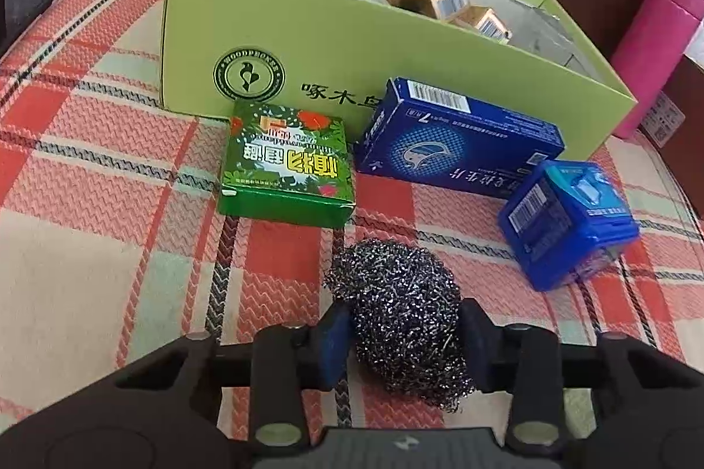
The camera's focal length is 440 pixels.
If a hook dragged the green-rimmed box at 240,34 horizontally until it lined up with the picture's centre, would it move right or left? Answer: Right.
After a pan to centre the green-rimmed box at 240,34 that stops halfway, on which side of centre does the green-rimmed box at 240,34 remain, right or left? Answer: Left.
